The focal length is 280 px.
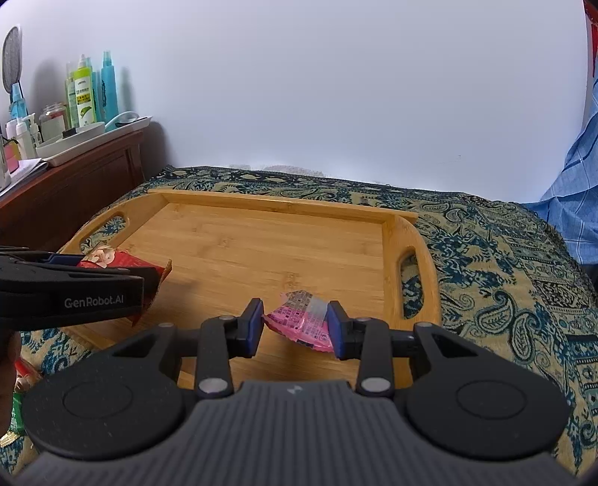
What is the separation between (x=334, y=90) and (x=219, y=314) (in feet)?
1.45

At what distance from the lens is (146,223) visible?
32.8cm

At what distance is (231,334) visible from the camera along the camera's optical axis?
0.10 meters

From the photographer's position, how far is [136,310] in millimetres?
136

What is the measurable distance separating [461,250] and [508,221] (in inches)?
7.46

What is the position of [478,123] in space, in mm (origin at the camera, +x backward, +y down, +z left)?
(-424, -222, -355)

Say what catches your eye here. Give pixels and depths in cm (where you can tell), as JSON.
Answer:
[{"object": "red packet", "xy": [123, 261]}, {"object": "small pink snack packet", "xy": [302, 321], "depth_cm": 13.9}]

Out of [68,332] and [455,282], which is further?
[455,282]

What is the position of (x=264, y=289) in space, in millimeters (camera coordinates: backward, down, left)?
(-229, 42, 26)

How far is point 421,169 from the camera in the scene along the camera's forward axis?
0.51 meters

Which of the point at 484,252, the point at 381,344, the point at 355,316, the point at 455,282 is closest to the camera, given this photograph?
the point at 381,344

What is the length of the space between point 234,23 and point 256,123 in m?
0.22

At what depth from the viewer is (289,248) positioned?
27.8cm

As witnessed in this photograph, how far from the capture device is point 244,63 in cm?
46.7

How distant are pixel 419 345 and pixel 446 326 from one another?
0.501ft

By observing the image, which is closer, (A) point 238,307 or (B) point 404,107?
(A) point 238,307

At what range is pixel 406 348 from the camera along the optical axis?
0.273ft

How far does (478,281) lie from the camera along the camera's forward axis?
0.24 m
